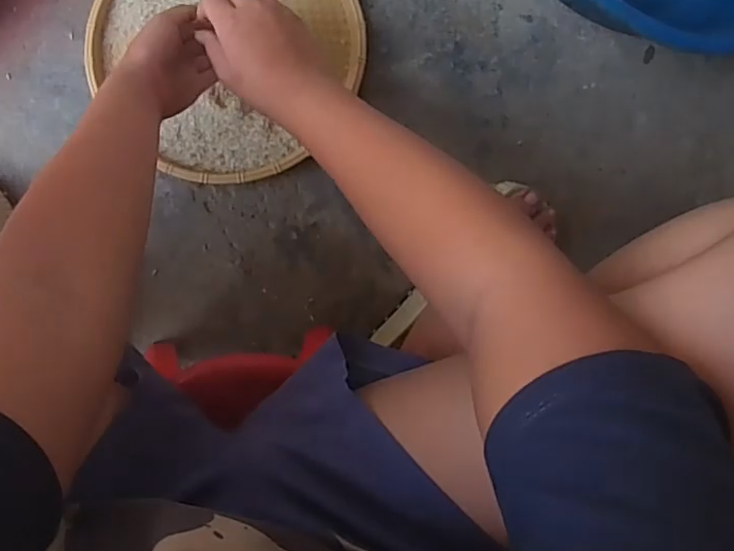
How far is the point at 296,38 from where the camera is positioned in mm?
448

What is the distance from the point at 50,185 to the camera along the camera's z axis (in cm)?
31.1

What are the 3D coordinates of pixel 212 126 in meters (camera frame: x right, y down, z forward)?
(-0.145, -0.140, 0.574)

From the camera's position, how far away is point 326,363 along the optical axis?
449 millimetres

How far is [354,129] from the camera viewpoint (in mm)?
385

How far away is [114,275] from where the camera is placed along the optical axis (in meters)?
0.309

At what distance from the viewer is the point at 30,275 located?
0.270 metres

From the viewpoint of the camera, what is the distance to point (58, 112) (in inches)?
22.05

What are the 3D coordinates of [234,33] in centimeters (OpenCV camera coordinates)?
(-9.6, -17.8, 43.6)

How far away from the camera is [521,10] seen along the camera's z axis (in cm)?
61.7

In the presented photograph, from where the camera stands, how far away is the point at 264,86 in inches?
17.19
